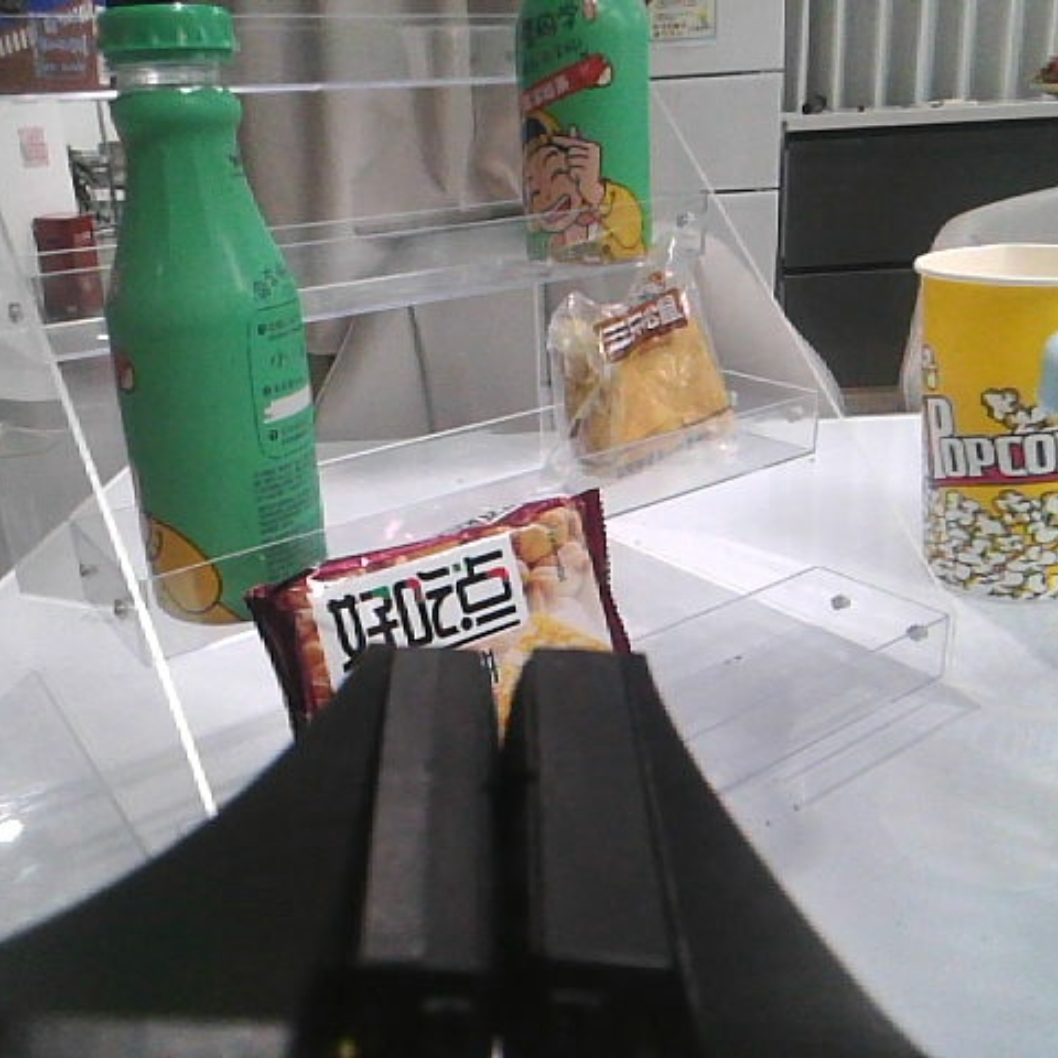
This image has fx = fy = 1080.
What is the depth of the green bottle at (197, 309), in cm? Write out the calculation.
Actual size ≈ 6.2 cm
Endpoints: (109, 324), (296, 294)
Apparent size = √((296 − 109)² + (324 − 294)²) = 189 px
Distance = focal length × actual size ÷ apparent size = 1080 × 6.2 ÷ 189 = 35.4 cm
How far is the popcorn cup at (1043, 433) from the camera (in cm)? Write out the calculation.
Actual size ≈ 19.3 cm
Endpoints: (1043, 245), (1043, 598)
Apparent size = 598 − 245 = 353 px
Distance = focal length × actual size ÷ apparent size = 1080 × 19.3 ÷ 353 = 59.0 cm
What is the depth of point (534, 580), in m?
0.395
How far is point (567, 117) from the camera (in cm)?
52.1
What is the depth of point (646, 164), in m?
0.541
